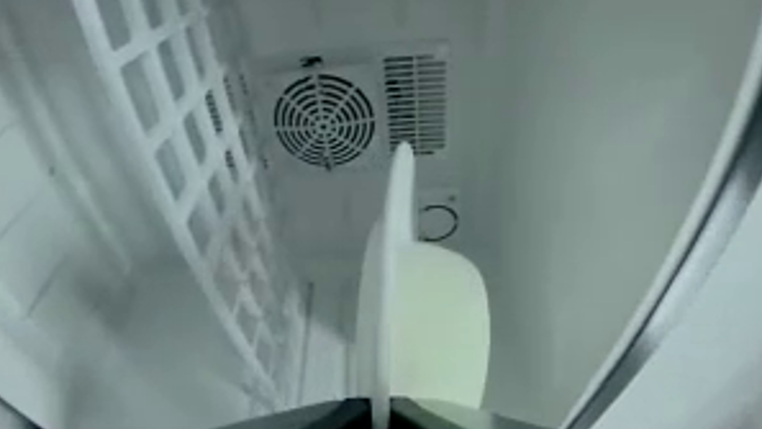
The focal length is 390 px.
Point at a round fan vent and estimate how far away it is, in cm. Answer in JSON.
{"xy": [321, 114], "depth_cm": 29.0}
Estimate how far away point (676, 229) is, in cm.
11.2
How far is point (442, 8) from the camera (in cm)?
24.9
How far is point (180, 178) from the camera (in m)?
0.161
